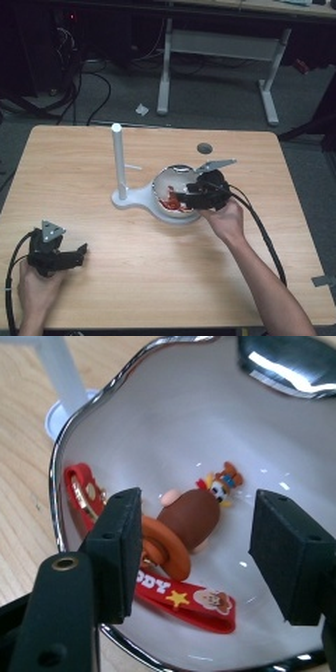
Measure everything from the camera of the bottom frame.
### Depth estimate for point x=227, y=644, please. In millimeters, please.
Around 135 millimeters.

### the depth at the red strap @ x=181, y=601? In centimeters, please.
Around 13.4 centimeters.

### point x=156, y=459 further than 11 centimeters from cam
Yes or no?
Yes.

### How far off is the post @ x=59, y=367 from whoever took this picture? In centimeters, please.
Around 19.1 centimeters.

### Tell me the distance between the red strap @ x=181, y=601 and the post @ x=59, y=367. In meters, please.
Around 0.158 meters.

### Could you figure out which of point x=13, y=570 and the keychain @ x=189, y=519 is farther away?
Point x=13, y=570.

